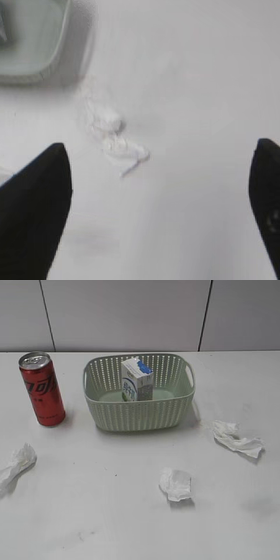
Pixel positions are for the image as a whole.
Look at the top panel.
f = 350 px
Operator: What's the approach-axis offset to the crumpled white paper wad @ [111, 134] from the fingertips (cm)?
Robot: 27.4
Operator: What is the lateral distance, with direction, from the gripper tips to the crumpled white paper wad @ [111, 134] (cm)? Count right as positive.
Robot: -5.9
